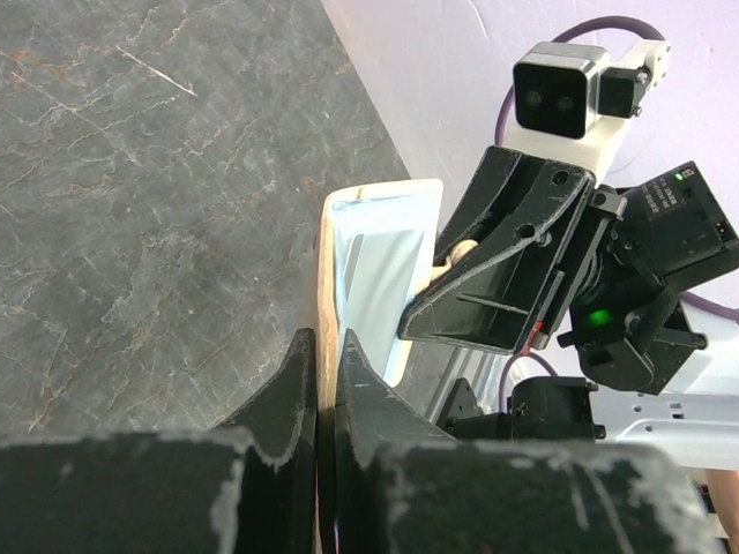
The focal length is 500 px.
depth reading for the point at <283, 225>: 17 in
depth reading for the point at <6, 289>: 9 in
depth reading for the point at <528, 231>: 10 in
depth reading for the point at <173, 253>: 13 in
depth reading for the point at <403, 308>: 8 in
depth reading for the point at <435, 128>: 28 in
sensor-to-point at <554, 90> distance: 10 in
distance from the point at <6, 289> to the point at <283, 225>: 9 in
